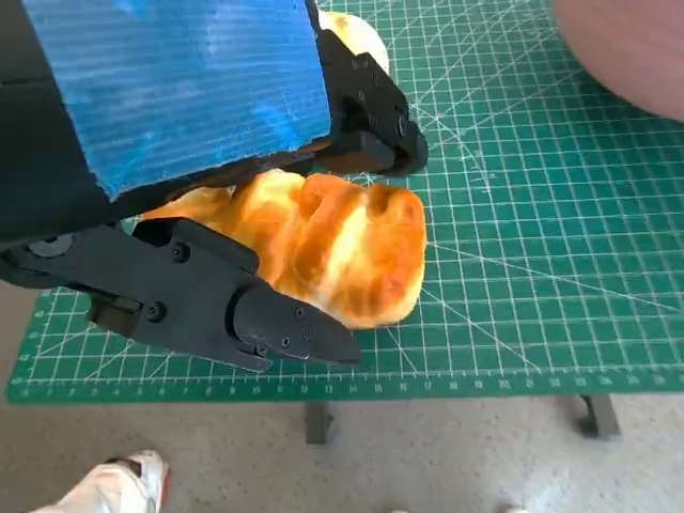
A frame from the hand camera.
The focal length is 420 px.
Q1. Tell me if the long bread at <331, 251> is nearer to the camera than 6.6 cm.
A: Yes
B: No
A1. B

Q2. What's the camera-distance offset of the spot at <493, 33> beyond the spot at <584, 160>?
A: 2.5 cm
B: 8.5 cm
C: 4.7 cm
A2. C

Q3. what's the real distance the spot at <584, 160> to the long bread at <331, 251>
A: 25.4 cm
B: 14.9 cm
A3. B

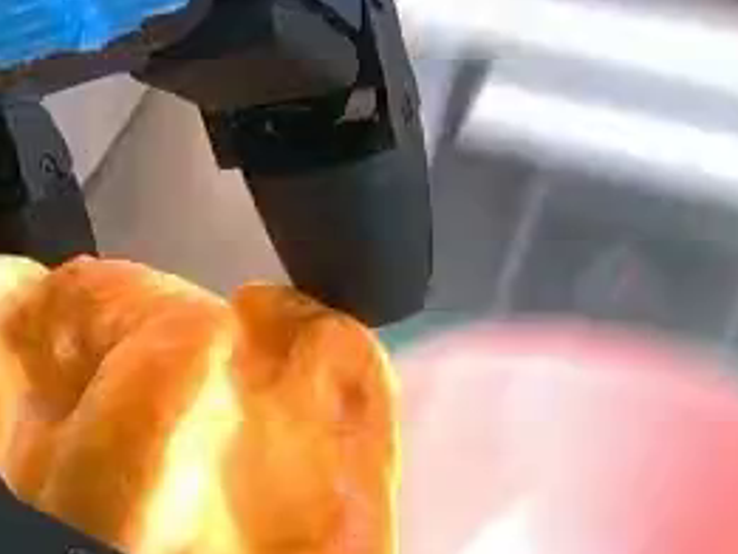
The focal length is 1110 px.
Q4. Tell me if the spot at <595, 38> is nearer to the camera than 70 cm.
A: No
B: Yes
A4. A

Q5. What's the camera-distance offset of the spot at <524, 26> beyond the spot at <369, 63>?
A: 48.9 cm
B: 95.6 cm
A5. B

Q6. what's the real distance the spot at <648, 139> to the spot at <513, 363>
A: 41.6 cm
B: 83.0 cm
C: 10.4 cm
D: 20.8 cm
A6. B

